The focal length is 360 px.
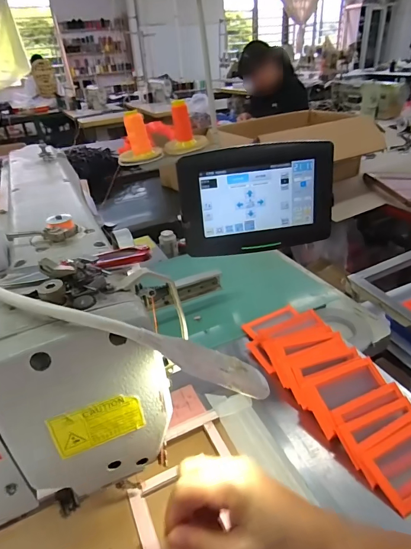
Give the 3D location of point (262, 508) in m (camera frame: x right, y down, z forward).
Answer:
(0.039, 0.162, 0.247)

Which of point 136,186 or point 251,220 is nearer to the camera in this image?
point 251,220

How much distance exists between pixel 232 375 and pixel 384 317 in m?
0.632

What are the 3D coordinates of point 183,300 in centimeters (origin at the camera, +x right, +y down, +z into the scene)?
(-3.9, 4.8, 65.0)

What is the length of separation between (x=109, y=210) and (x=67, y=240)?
3.425 ft

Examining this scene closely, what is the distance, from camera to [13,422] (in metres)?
0.229

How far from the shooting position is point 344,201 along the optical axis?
4.573ft

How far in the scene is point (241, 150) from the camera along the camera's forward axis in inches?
17.37

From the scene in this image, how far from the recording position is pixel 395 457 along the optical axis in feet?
1.267

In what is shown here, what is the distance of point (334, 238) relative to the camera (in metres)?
1.303

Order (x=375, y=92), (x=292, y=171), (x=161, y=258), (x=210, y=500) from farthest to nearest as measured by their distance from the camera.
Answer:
1. (x=375, y=92)
2. (x=161, y=258)
3. (x=292, y=171)
4. (x=210, y=500)

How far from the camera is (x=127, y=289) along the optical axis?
27.0 cm

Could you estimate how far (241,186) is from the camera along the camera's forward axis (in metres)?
0.467

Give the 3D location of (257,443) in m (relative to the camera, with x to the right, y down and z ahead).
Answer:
(0.062, 0.200, 0.424)

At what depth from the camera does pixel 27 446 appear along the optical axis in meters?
0.242

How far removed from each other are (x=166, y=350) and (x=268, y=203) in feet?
0.991

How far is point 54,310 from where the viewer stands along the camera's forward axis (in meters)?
0.226

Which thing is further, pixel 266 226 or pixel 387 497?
pixel 266 226

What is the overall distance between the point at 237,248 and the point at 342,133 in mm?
968

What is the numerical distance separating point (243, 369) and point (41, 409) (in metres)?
0.144

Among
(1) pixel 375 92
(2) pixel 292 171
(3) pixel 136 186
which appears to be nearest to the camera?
(2) pixel 292 171

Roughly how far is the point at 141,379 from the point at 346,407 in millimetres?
292
